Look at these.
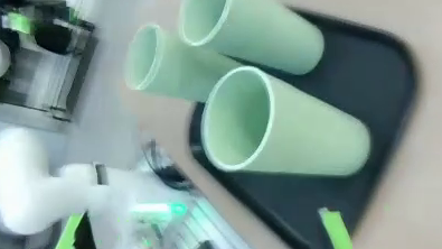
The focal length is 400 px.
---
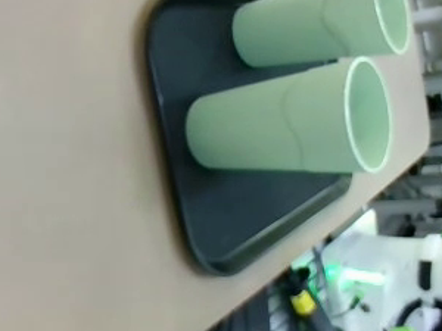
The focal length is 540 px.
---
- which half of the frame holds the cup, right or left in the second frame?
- right
